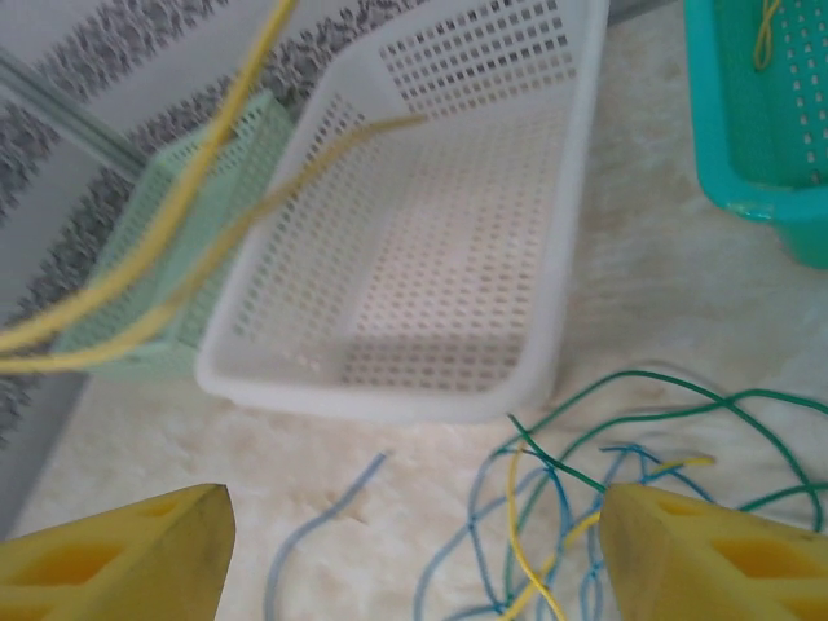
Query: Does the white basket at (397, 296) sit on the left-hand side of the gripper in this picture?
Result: yes
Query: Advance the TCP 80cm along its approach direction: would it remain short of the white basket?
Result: no
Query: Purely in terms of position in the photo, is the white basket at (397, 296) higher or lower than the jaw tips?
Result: higher
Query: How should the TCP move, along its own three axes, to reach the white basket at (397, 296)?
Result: left 1.3cm, then down 9.9cm, then forward 32.3cm
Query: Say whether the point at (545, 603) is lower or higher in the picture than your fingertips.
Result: lower
